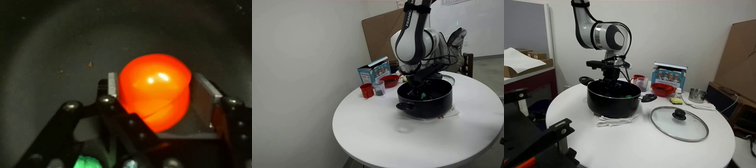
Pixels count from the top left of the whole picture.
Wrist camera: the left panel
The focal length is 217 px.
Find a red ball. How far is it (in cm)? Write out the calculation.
Position in the image: (154, 91)
Opposite edges: (126, 65), (186, 110)
Span in pixels = sqrt((186 - 126)^2 + (110 - 65)^2) = 75 px
Actual span ≈ 5.6 cm
Distance from the camera = focal length * actual span / span in pixels = 217 * 5.6 / 75 = 16.2 cm
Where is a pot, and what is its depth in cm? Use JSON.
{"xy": [50, 43], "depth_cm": 18.9}
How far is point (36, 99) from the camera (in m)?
0.20
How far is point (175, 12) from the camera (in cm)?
17.2
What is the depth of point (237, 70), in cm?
17.2
